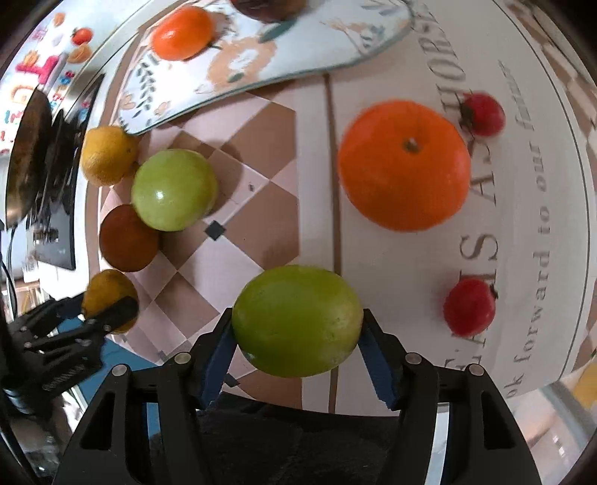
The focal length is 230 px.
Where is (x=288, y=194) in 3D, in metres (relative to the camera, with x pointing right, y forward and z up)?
(-0.005, 0.136, 0.035)

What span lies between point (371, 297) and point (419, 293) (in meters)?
0.029

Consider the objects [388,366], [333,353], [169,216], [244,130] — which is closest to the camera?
[388,366]

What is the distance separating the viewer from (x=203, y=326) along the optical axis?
0.541ft

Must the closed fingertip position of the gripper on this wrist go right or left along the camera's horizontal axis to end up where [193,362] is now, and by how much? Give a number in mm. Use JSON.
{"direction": "left", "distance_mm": 38}

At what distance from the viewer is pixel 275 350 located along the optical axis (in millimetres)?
87

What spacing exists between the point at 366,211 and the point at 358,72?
0.104m

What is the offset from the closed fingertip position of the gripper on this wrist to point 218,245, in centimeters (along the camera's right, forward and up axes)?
(-5.6, 2.5, 4.2)

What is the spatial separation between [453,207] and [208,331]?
17.8 centimetres

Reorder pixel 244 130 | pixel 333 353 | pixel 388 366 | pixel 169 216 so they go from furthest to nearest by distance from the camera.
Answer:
pixel 244 130
pixel 169 216
pixel 333 353
pixel 388 366

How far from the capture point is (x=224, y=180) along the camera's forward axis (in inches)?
5.84

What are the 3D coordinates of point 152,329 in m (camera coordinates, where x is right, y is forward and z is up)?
(-0.144, 0.189, -0.076)

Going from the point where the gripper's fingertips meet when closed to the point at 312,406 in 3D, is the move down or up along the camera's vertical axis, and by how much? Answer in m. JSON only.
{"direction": "down", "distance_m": 0.077}

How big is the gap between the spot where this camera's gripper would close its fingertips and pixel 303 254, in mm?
37

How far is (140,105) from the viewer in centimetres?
15.8

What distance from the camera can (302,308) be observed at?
0.285 feet

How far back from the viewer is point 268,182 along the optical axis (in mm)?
139

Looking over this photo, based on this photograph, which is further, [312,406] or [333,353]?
[312,406]

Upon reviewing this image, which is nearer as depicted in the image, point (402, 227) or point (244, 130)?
point (402, 227)

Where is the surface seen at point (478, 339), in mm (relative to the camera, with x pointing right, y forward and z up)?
(116, 105, -55)

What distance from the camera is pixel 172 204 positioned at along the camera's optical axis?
0.113m

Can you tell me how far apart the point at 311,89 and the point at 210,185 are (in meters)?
0.092

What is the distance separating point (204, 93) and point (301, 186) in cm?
11.5

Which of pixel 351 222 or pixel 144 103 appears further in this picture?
pixel 144 103

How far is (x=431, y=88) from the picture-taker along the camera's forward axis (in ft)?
0.330

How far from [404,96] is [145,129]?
192mm

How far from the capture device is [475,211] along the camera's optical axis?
0.336 ft
